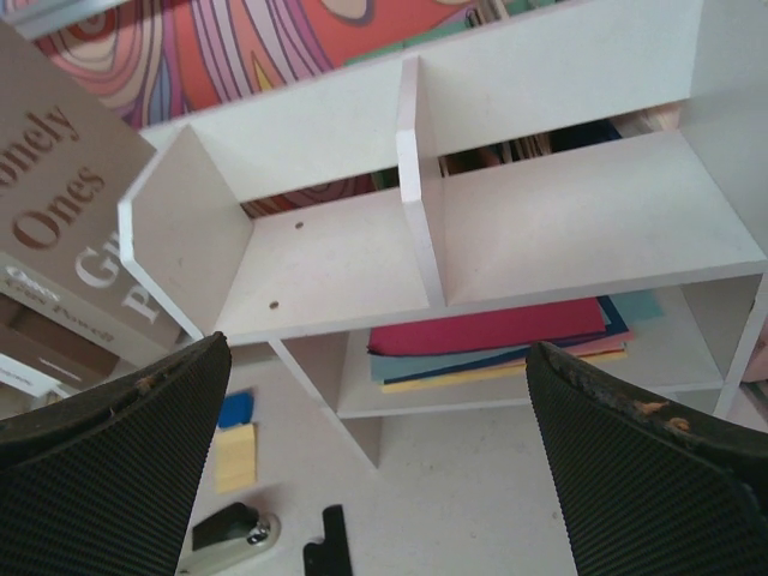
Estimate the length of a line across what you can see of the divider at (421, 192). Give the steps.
Actual size ≈ 16.9 cm
Endpoints: (410, 56), (431, 305)
Size in the image = √((431 − 410)² + (305 − 56)²) = 250 px
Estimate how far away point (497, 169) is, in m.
0.39
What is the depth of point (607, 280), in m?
0.29
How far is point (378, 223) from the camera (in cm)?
39.4
